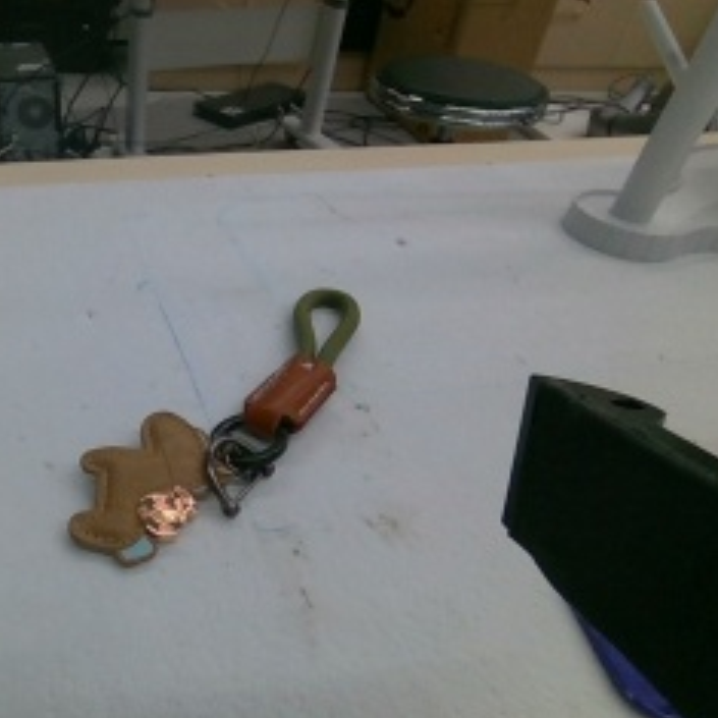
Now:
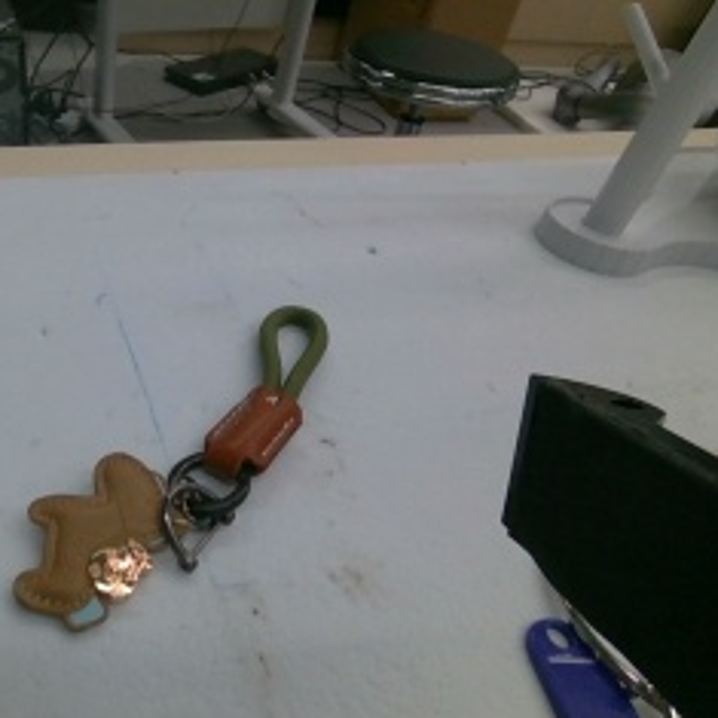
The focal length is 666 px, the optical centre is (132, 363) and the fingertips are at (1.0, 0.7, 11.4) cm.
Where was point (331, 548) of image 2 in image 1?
[367, 498]
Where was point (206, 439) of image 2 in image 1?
[245, 402]
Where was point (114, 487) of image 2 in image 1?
[160, 441]
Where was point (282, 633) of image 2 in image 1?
[322, 571]
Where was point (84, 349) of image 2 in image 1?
[127, 328]
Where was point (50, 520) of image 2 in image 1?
[100, 469]
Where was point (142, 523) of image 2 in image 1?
[187, 474]
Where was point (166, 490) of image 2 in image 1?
[208, 444]
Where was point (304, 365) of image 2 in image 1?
[337, 338]
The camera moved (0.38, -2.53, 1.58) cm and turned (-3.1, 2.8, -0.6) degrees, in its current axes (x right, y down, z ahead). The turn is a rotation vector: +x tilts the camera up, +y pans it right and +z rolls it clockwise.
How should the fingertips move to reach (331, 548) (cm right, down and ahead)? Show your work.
In image 1: (367, 498)
Lens distortion: small
Corrected for the turn = (367, 498) rotated by (3.1, -2.8, 0.6) degrees = (328, 461)
Shift in y = 461 - 548 = -87 px
Pixels from centre = 461 - 363 = 98 px
Depth = (focal length × move down - pixels from centre × move ahead) / shift = (666 × (-2.53) - 98 × 1.58) / (-87) = (-1684.98 - 154.84) / (-87) = -1839.82 / (-87) = 21.1 cm
Right of the camera = (x - centre x) × depth / focal length = (331 - 132) × 21.1 / 666 = 6.3 cm
Down from the camera = (y - centre y) × depth / focal length = (548 - 363) × 21.1 / 666 = 5.9 cm
Offset = (right, down, depth) - fingertips = (6.3, 5.9, 21.1) - (1.0, 0.7, 11.4) = (5.3, 5.2, 9.7) cm
Between the fingers? no
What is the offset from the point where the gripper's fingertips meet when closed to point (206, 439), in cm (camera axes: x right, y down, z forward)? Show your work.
In image 1: (245, 402)
Lens distortion: small
Corrected for the turn = (245, 402) rotated by (3.1, -2.8, 0.6) degrees = (211, 367)
Shift in y = 367 - 439 = -72 px
Pixels from centre = 367 - 363 = 4 px
Depth = (focal length × move down - pixels from centre × move ahead) / shift = (666 × (-2.53) - 4 × 1.58) / (-72) = (-1684.98 - 6.32) / (-72) = -1691.3 / (-72) = 23.5 cm
Right of the camera = (x - centre x) × depth / focal length = (206 - 132) × 23.5 / 666 = 2.6 cm
Down from the camera = (y - centre y) × depth / focal length = (439 - 363) × 23.5 / 666 = 2.7 cm
Offset = (right, down, depth) - fingertips = (2.6, 2.7, 23.5) - (1.0, 0.7, 11.4) = (1.6, 2.0, 12.1) cm
Between the fingers? no
